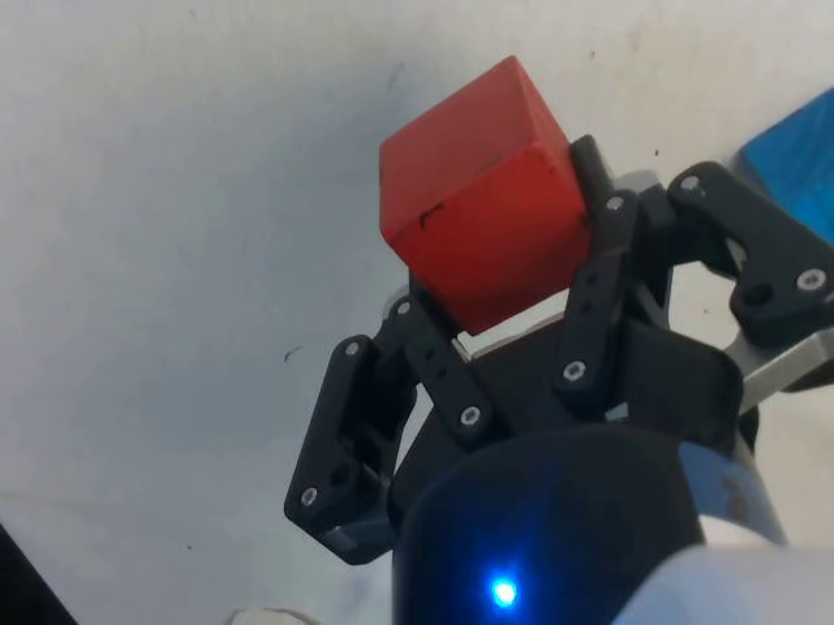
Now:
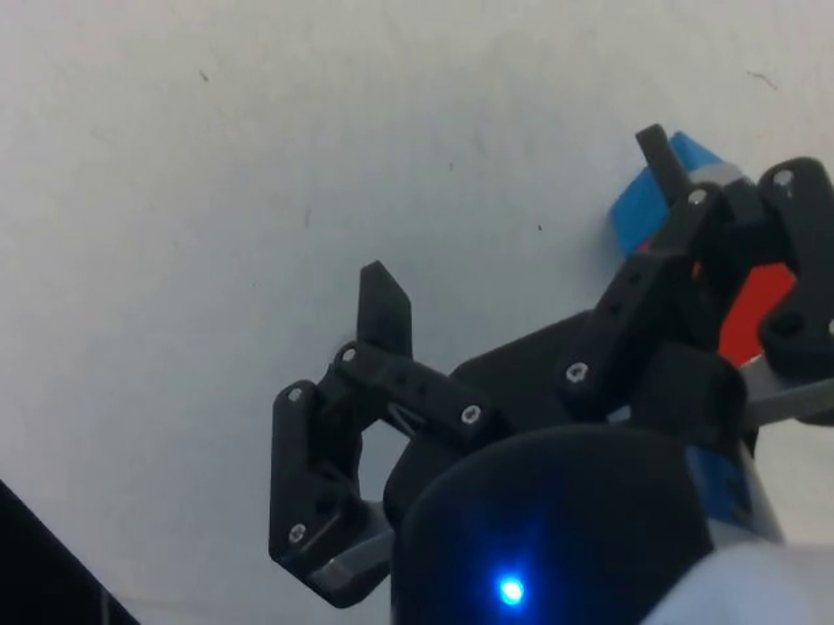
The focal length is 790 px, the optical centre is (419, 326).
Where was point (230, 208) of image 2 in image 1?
[298, 41]
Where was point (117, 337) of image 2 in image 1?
[85, 177]
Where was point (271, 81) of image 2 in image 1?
out of view
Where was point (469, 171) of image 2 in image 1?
[610, 66]
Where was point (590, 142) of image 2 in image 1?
[755, 67]
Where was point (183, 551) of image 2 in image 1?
[86, 448]
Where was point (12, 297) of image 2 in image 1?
out of view
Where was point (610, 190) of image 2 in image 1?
[749, 127]
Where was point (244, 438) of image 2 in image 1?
[212, 329]
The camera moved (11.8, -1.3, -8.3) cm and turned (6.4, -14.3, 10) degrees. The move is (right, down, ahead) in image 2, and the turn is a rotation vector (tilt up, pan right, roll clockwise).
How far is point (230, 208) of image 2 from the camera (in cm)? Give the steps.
Match in image 1: (298, 41)
Lens distortion: small
Without the rotation = (298, 41) rotated by (-6.4, 14.3, -10) degrees = (458, 147)
Parallax in x = 458 - 230 = 228 px
Pixels from centre = 458 - 419 = 39 px
Depth = (focal length * move right - pixels from centre * move ahead) / parallax = (790 * 11.8 - 39 * (-8.3)) / 228 = (9322 - (-323.7)) / 228 = 9645.7 / 228 = 42.3 cm
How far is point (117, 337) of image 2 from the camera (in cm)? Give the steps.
Match in image 1: (85, 177)
Lens distortion: small
Without the rotation = (85, 177) rotated by (-6.4, 14.3, -10) degrees = (290, 313)
Parallax in x = 290 - 117 = 173 px
Pixels from centre = 290 - 419 = -129 px
Depth = (focal length * move right - pixels from centre * move ahead) / parallax = (790 * 11.8 - (-129) * (-8.3)) / 173 = (9322 - 1070.7) / 173 = 8251.3 / 173 = 47.7 cm
